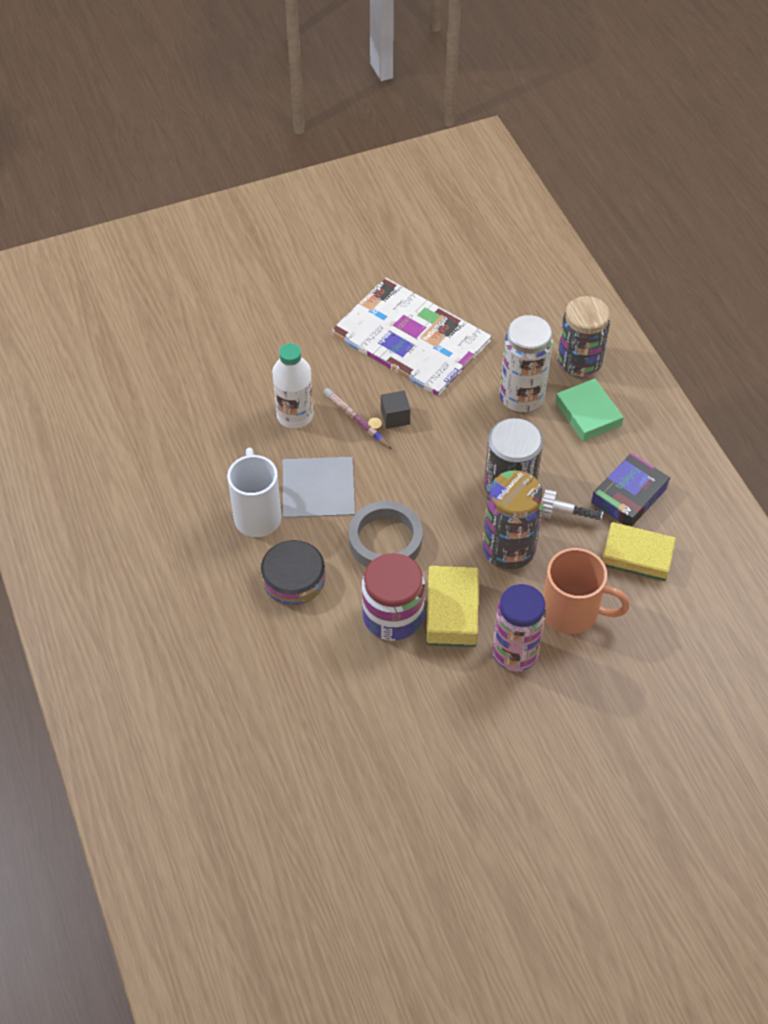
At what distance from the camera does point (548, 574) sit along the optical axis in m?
1.832

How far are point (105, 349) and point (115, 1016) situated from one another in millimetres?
1104

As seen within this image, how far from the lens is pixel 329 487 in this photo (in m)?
2.017

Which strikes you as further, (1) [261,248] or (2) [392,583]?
(1) [261,248]

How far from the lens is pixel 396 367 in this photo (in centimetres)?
213.1

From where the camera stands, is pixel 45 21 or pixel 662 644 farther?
pixel 45 21

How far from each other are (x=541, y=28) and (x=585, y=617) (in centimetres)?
247.0

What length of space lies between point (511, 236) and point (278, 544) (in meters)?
0.703

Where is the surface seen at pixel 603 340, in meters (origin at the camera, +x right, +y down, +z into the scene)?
(0.317, -0.247, 2.077)

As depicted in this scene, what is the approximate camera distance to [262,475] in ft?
6.422

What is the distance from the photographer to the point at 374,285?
223.9cm

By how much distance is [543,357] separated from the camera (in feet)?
6.558

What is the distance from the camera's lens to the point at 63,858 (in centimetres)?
254.4

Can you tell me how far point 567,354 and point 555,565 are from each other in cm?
38.5

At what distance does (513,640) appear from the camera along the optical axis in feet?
5.857

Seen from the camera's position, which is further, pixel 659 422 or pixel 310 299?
pixel 310 299

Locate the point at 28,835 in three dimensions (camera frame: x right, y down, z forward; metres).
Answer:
(-0.634, 0.577, 2.568)
